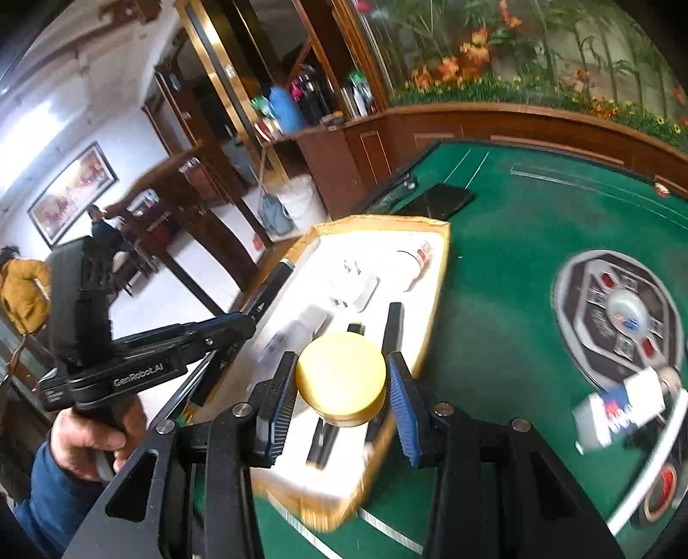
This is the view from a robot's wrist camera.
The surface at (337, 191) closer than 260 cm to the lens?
yep
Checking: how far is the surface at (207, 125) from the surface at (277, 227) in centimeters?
Straight line: 227 cm.
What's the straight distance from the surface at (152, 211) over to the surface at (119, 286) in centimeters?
Roughly 115 cm in a straight line.
